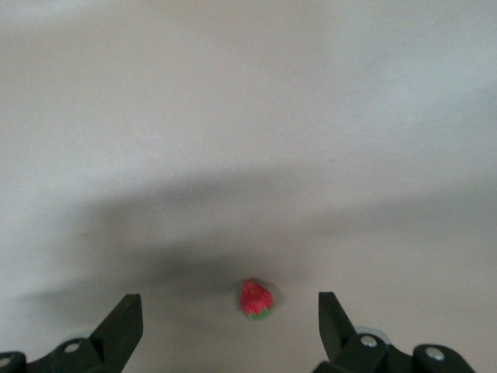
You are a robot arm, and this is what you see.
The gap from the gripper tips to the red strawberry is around 13.9 cm.
